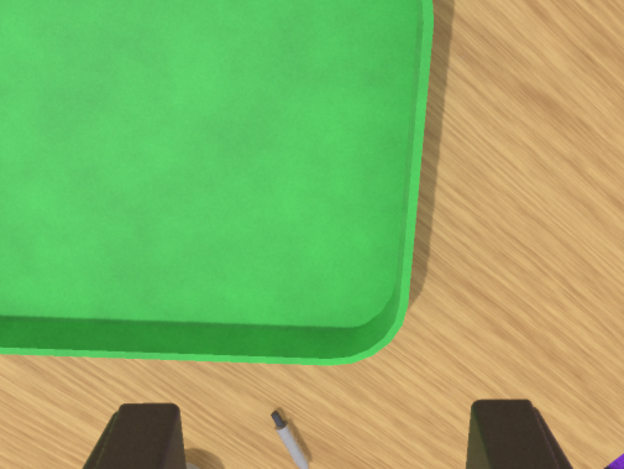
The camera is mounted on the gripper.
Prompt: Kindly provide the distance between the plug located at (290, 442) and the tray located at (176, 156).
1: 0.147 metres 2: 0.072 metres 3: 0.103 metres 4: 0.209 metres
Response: 4

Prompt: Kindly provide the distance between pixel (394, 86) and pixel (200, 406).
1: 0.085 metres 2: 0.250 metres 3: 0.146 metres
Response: 2

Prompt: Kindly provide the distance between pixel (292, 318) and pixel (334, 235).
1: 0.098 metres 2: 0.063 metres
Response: 2

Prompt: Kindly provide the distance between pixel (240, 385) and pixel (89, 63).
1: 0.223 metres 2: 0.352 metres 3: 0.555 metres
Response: 1

